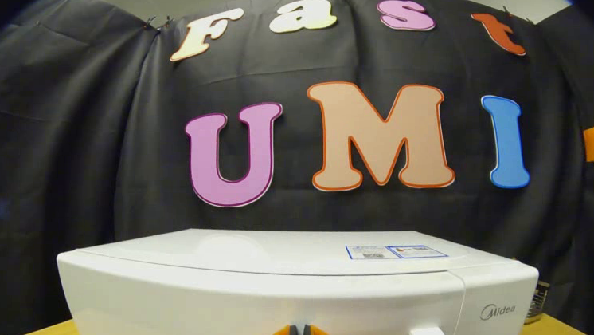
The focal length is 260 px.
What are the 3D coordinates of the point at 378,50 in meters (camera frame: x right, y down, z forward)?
(0.225, -0.391, 0.635)

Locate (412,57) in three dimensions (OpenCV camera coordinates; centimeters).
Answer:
(31.6, -36.9, 60.9)

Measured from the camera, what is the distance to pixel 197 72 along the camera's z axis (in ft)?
2.559

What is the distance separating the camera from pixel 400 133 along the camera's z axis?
558mm

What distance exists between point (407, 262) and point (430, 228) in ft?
1.394

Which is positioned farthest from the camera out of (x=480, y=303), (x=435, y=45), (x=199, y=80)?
(x=199, y=80)

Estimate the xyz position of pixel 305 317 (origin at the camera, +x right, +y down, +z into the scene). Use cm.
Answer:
(0.5, 9.1, 11.6)

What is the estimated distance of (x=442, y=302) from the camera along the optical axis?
11.0 centimetres

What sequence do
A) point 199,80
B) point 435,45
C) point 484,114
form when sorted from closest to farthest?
point 484,114 < point 435,45 < point 199,80

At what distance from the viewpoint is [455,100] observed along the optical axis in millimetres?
556

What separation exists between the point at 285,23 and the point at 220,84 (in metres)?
0.335

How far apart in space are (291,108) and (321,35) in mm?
320

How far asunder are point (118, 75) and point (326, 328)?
1108mm

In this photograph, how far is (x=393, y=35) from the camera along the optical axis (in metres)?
0.644

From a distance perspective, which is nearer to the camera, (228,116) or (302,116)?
(302,116)

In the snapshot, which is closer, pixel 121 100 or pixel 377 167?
pixel 377 167

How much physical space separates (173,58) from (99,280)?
99.0cm

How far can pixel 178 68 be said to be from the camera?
2.674ft

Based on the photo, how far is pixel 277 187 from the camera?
0.617m

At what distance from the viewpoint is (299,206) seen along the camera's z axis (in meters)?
0.593

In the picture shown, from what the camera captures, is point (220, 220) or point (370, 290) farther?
point (220, 220)

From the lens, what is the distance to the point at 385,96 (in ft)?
1.931

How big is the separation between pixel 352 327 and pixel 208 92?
0.795 meters
